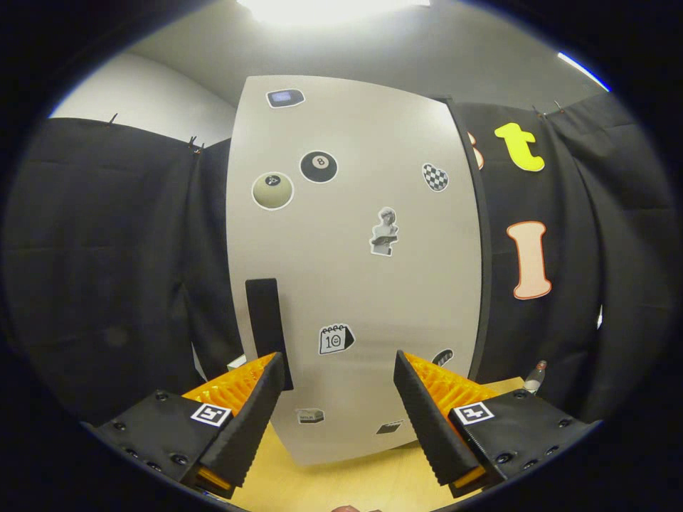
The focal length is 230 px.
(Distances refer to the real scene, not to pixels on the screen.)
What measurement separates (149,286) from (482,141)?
4.675 ft

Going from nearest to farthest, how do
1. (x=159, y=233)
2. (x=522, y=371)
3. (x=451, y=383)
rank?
1. (x=451, y=383)
2. (x=522, y=371)
3. (x=159, y=233)

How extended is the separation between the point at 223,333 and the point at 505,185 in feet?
4.109

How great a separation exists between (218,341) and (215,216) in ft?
1.922

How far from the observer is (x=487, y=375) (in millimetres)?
629

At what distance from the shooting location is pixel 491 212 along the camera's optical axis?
669 millimetres

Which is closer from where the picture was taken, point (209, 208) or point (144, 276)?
point (144, 276)

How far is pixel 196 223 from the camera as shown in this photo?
0.828 m

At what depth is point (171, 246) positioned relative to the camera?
0.768m

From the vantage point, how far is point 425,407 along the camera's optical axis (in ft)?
0.261

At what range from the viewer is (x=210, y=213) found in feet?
2.755

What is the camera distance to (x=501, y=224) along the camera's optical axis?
0.656 metres

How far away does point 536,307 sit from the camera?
591 mm

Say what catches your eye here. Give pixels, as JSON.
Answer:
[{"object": "wooden table", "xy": [337, 483]}]

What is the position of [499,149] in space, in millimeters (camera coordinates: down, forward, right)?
(-482, 657, 606)

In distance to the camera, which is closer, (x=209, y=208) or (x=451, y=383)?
(x=451, y=383)

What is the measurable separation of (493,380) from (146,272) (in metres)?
1.395

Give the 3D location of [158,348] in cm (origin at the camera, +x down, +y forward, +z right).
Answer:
(39.3, 60.8, -69.9)
